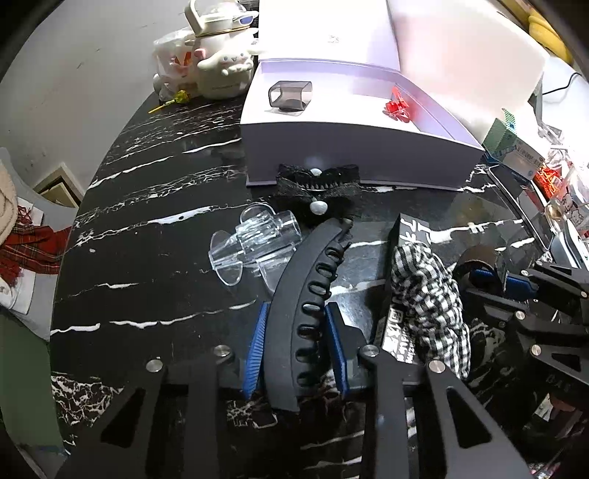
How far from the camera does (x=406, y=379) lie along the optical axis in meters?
0.06

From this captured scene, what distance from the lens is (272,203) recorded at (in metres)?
0.17

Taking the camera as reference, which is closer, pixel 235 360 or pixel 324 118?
pixel 235 360

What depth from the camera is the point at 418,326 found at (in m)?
0.10

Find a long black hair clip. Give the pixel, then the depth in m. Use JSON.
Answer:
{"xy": [306, 302], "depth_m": 0.116}

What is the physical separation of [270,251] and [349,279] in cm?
5.3

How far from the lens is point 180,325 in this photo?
12.3 cm

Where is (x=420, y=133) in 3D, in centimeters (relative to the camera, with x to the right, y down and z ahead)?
(9.8, -8.9, 13.8)

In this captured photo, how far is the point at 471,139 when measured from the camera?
0.16m

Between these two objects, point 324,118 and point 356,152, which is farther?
point 324,118

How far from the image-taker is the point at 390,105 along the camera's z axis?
24.6 cm

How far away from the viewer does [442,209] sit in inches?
6.90

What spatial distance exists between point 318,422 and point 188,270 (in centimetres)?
12.6

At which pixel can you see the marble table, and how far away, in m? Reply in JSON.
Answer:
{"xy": [147, 240], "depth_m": 0.155}

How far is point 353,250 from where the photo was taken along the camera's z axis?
152mm

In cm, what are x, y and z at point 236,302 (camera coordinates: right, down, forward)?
(-3.5, 3.3, 13.3)

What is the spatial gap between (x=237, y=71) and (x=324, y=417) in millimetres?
372

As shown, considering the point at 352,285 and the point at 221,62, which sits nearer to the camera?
the point at 352,285

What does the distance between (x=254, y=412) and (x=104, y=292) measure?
0.470 ft
